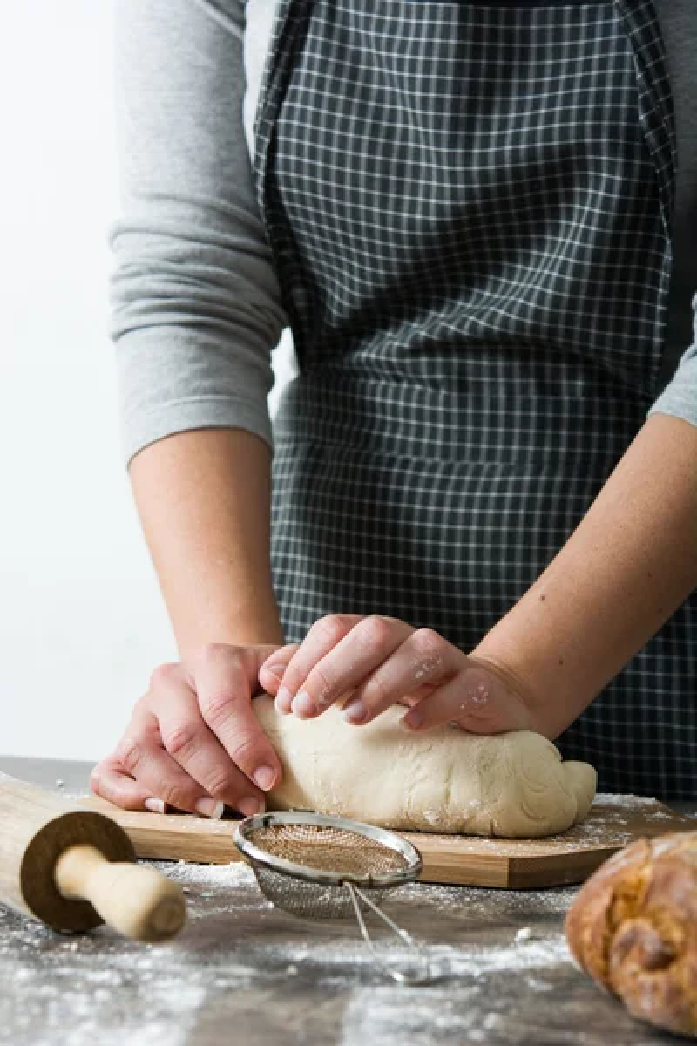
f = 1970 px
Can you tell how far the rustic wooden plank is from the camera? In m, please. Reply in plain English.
Close to 0.997 m.
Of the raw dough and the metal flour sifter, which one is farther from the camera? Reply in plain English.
The raw dough is the farther one.
